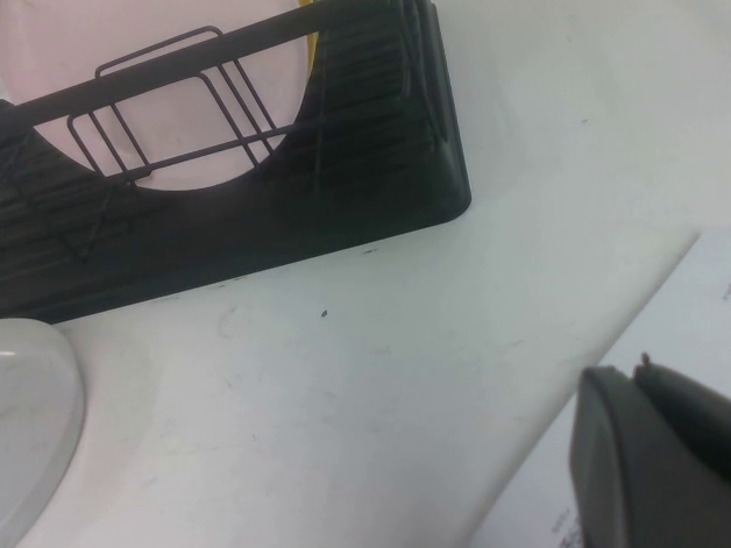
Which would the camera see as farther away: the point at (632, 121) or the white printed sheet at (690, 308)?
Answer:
the point at (632, 121)
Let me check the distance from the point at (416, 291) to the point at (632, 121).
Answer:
about 15.8 cm
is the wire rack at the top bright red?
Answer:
no, it's black
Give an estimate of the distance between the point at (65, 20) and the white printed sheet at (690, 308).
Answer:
about 38.7 cm
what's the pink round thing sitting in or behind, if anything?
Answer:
It's behind the wires of the black rack.
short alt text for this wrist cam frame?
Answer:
dish rack on a white tabletop
